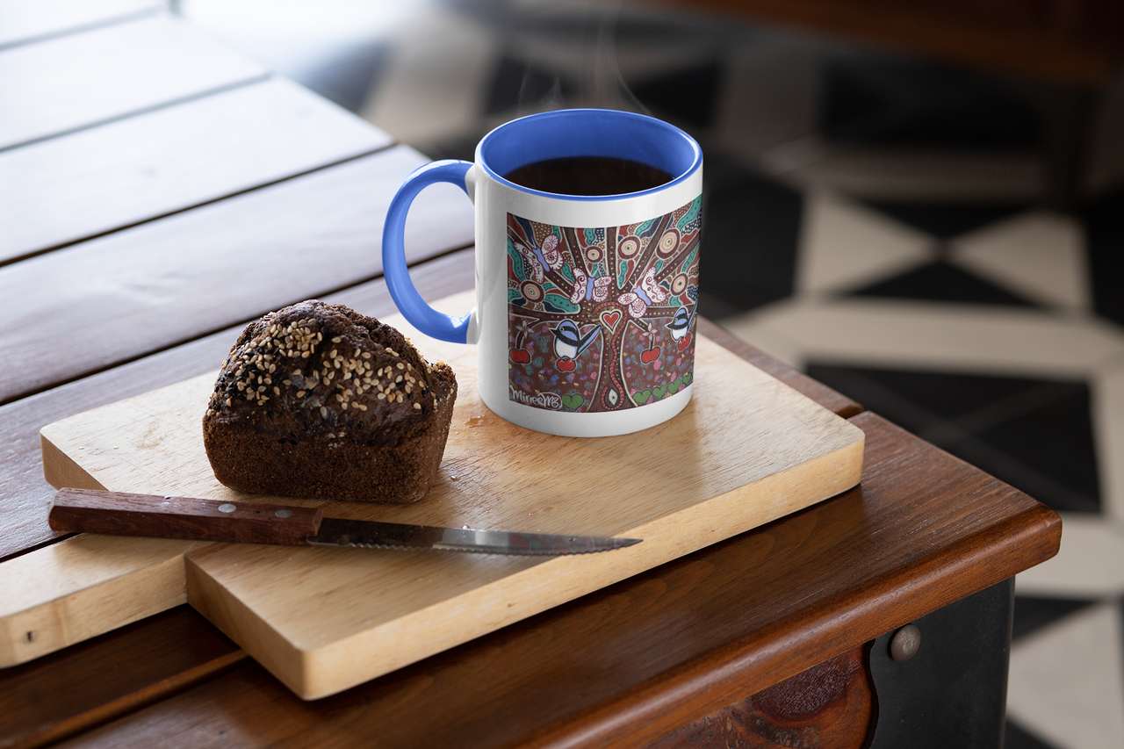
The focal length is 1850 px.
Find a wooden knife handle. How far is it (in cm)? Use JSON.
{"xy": [181, 516], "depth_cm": 63.9}
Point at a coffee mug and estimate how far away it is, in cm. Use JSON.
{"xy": [573, 269], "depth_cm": 66.8}
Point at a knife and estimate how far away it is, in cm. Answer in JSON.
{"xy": [291, 525], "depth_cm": 63.3}
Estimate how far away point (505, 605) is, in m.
0.627
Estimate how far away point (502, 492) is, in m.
0.668
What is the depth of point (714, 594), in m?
0.649
